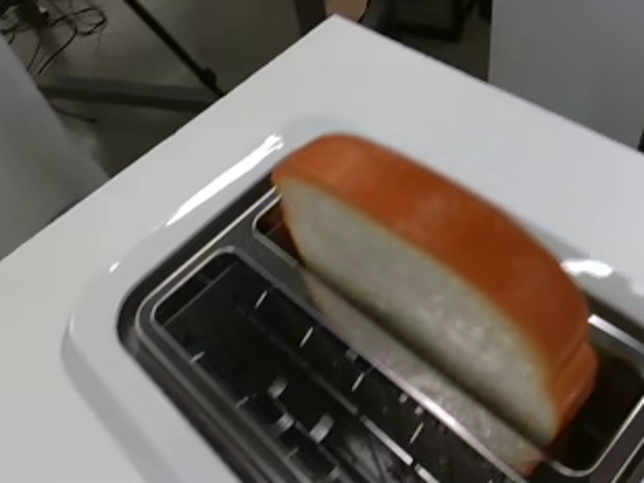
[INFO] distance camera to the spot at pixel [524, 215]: 50 cm.
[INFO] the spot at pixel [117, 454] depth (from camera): 45 cm.
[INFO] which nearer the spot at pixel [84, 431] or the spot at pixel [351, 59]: The spot at pixel [84, 431].
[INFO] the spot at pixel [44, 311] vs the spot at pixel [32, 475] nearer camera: The spot at pixel [32, 475].
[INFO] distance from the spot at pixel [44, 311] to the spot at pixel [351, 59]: 38 cm.
